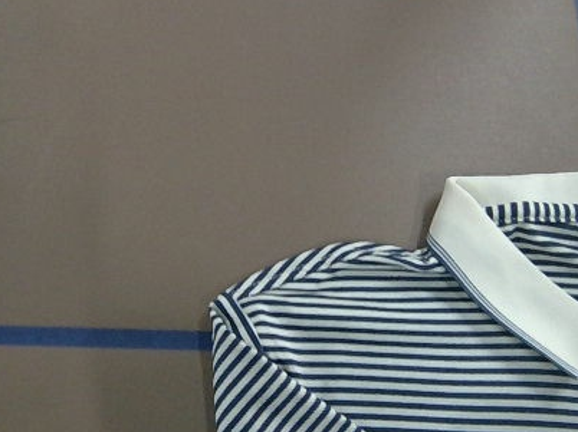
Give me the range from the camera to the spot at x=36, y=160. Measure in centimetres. 34.1
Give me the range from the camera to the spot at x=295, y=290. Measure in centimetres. 32.5
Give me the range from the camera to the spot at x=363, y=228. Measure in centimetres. 34.5
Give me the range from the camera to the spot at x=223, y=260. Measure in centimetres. 33.3
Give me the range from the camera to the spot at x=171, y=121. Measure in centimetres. 35.5
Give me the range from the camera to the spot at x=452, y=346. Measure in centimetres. 32.3
